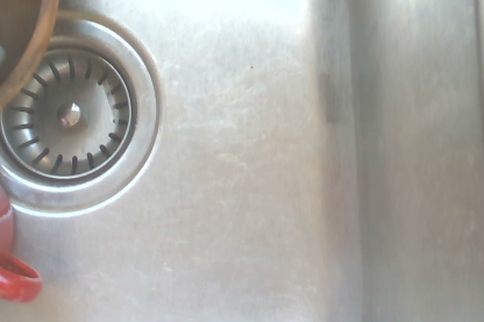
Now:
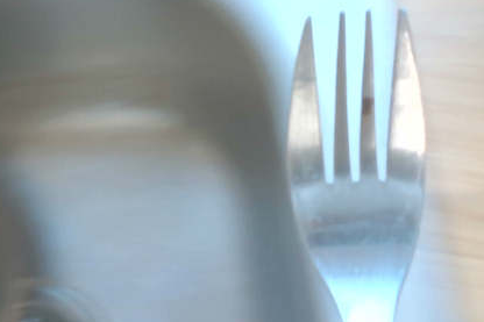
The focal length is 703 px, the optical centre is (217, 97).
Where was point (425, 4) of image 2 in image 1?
out of view
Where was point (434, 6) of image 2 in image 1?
out of view
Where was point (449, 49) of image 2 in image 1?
out of view
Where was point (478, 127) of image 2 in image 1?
out of view
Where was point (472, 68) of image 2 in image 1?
out of view
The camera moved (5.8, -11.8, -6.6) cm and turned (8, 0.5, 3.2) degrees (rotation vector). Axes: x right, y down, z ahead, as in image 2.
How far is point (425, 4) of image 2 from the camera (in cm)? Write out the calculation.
In image 1: out of view, so can't triangulate
Estimated depth ≈ 30.4 cm
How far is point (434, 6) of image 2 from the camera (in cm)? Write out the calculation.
In image 1: out of view, so can't triangulate
Estimated depth ≈ 30.3 cm
